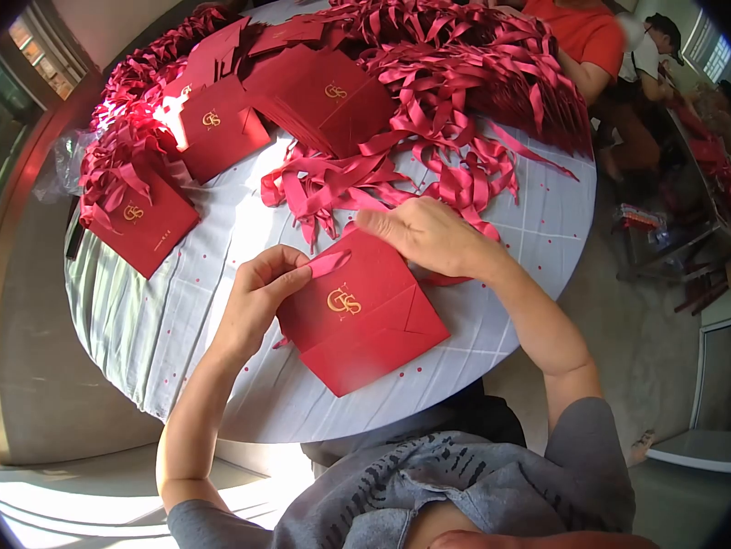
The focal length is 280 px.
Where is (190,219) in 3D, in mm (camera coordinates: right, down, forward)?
(-265, -84, 362)

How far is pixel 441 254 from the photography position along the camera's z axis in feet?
0.717

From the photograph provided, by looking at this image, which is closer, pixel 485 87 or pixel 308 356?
pixel 308 356

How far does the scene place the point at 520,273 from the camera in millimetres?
230

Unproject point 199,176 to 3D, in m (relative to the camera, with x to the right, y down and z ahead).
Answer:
(-0.275, -0.165, 0.390)

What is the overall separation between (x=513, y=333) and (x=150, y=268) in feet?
1.726

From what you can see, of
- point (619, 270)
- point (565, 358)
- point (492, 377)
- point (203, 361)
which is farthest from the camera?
point (619, 270)

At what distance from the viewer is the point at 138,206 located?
0.305 meters

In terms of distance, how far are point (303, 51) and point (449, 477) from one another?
604mm

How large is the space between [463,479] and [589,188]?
1.558 feet

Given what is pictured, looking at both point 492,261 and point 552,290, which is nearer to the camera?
point 492,261

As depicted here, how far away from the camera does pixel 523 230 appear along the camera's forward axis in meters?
0.340

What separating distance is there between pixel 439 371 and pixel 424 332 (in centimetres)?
6.4

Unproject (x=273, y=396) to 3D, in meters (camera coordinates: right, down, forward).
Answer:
(-0.109, 0.143, 0.298)

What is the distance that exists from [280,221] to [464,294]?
25.1 centimetres

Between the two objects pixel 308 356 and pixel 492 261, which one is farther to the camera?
pixel 308 356

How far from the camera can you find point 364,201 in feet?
1.160

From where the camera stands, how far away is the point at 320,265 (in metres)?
0.264

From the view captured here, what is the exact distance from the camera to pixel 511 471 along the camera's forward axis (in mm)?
179

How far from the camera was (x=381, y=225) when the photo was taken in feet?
0.751

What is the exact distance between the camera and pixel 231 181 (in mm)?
389

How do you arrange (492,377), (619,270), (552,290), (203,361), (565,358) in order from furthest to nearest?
1. (619,270)
2. (492,377)
3. (552,290)
4. (565,358)
5. (203,361)

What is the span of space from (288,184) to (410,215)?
7.81 inches
